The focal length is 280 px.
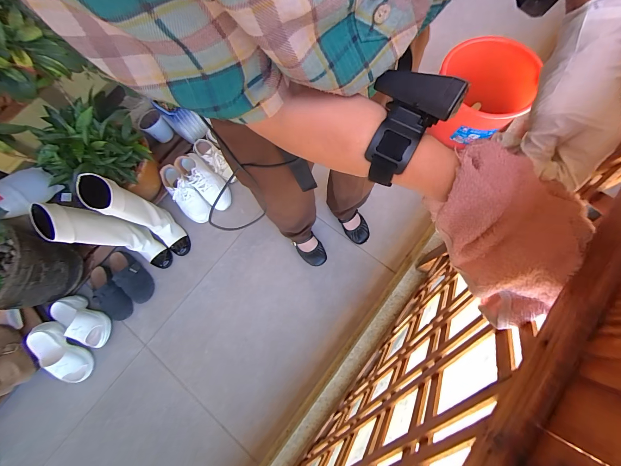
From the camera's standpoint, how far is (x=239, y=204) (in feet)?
3.879

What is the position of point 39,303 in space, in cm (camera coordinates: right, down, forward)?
(-99.4, 26.0, 102.3)

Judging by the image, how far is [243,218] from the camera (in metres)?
1.166

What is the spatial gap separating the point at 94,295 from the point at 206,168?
65.1cm

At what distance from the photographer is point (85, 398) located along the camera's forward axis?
1.003 meters

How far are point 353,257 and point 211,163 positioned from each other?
0.727m

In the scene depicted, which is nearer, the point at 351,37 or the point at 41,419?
the point at 351,37

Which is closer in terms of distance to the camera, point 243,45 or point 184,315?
point 243,45

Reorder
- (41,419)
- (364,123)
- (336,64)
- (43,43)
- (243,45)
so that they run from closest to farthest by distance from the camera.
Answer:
(243,45) < (336,64) < (364,123) < (43,43) < (41,419)

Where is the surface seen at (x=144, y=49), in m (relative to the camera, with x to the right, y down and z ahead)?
(-0.104, -0.115, 0.174)

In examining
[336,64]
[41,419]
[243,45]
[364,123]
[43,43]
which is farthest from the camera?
[41,419]

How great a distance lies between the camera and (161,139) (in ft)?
4.107

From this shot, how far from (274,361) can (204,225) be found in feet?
2.018

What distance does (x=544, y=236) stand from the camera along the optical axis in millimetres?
203

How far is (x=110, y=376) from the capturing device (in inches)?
39.81

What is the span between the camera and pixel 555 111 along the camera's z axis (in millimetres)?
210

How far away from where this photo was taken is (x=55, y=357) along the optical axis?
97.5 cm

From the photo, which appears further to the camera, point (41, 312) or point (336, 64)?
point (41, 312)

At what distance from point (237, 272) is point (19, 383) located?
32.52 inches

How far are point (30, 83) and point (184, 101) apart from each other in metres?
0.888

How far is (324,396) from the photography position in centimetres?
82.6

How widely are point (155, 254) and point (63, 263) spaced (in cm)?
29.0

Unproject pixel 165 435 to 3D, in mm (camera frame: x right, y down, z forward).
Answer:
(-486, 679, 934)
